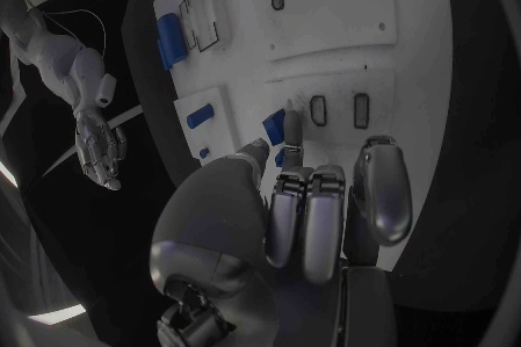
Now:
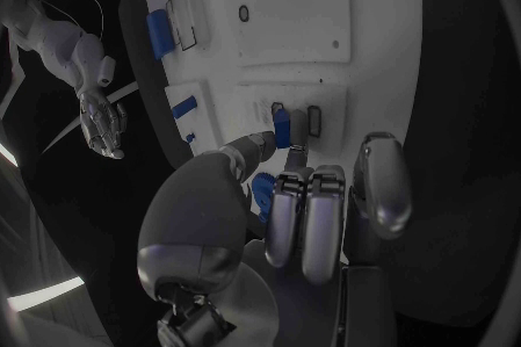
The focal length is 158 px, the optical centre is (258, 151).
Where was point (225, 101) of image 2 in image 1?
[249, 106]
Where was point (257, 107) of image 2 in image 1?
[291, 104]
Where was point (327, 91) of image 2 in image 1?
[374, 76]
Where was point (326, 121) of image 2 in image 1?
[374, 109]
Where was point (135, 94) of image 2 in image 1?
[137, 118]
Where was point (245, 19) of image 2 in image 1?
[279, 7]
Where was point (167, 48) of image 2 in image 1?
[179, 54]
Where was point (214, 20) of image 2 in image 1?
[237, 15]
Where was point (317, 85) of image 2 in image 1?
[362, 71]
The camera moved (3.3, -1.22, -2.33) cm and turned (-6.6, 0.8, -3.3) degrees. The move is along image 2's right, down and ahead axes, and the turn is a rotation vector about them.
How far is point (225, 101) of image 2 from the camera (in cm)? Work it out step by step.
Match in image 1: (249, 106)
Lens distortion: too large to triangulate
Depth ≈ 20.2 cm
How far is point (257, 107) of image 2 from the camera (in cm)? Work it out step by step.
Match in image 1: (291, 104)
Lens distortion: too large to triangulate
Depth ≈ 16.1 cm
